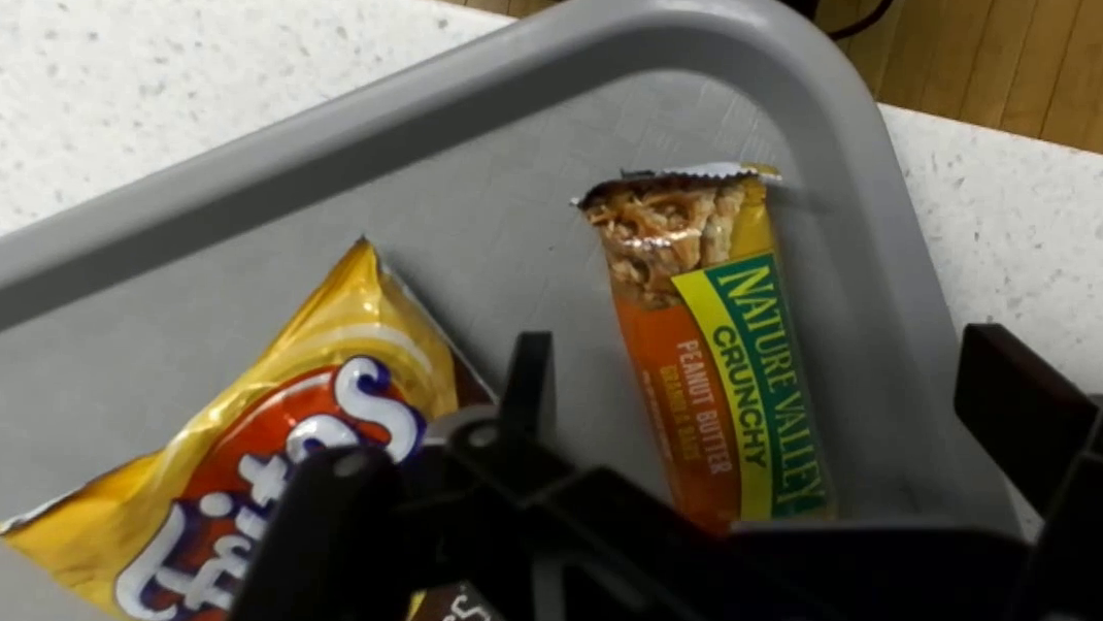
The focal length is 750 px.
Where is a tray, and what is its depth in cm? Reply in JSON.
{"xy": [125, 303], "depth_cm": 20.6}
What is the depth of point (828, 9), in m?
1.004
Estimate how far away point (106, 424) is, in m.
0.210
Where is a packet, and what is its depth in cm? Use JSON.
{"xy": [683, 226], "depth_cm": 18.0}
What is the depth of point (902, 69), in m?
1.014
